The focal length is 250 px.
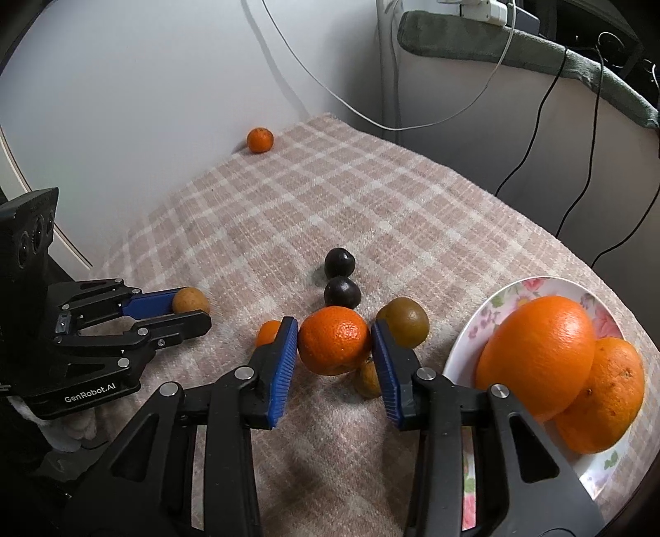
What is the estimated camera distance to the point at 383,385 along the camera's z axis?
8.7 centimetres

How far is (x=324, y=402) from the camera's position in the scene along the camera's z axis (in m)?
0.134

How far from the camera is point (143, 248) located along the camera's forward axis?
0.774 feet

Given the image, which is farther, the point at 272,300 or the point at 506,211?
the point at 506,211

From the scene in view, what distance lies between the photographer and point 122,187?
24.9 centimetres

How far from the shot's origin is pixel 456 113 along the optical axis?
1.066ft

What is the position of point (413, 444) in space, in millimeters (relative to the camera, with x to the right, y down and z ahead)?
(46, 105, 113)

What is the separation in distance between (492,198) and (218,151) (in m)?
0.363

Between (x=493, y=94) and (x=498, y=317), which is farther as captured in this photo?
(x=493, y=94)

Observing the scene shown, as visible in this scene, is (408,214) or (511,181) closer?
(408,214)

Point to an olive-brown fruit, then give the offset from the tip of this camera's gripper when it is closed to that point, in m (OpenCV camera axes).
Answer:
(402, 322), offset (0.039, -0.002, 0.009)

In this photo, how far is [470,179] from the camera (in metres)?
0.380

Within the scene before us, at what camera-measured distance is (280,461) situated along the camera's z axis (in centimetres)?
11.2

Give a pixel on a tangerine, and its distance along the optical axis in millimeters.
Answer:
[334,341], 110 millimeters

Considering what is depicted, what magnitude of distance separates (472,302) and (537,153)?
27.3 cm

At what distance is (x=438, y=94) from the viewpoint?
333 millimetres

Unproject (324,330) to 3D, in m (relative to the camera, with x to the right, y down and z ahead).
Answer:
(-0.003, 0.031, 0.113)

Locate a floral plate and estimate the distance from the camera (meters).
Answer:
(465, 342), 0.118 meters

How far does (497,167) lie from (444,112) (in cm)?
12.7

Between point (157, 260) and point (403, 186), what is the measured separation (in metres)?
0.268
